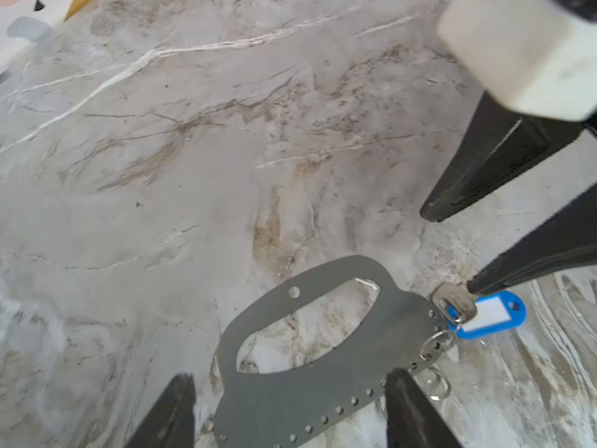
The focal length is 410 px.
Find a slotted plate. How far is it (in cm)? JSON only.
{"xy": [277, 410], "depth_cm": 24.1}
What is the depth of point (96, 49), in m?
0.418
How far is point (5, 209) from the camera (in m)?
0.332
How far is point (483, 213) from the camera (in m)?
0.289
